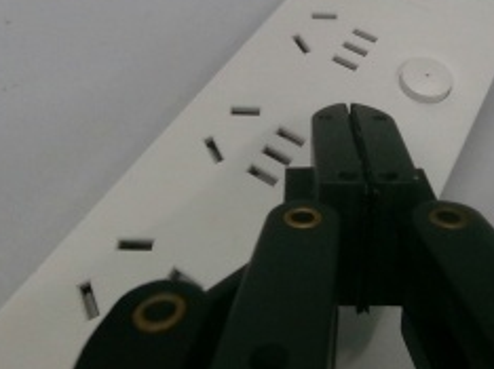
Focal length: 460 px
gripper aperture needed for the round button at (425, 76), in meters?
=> roughly 0.015 meters
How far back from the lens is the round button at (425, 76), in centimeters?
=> roughly 12.5 centimeters
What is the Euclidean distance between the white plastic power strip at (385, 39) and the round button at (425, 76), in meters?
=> roughly 0.018 meters
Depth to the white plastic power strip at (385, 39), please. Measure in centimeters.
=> roughly 13.5 centimeters
